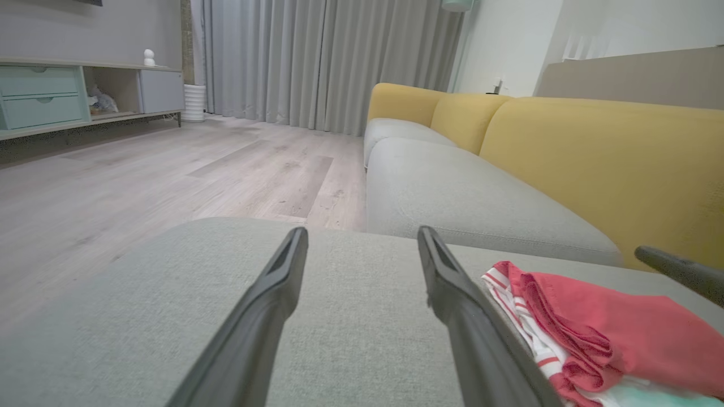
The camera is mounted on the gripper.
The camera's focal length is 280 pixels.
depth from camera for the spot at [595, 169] approximately 0.78 m
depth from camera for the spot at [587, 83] approximately 1.23 m
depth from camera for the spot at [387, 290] approximately 0.29 m
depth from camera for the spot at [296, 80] approximately 3.30 m
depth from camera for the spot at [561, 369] approximately 0.20 m
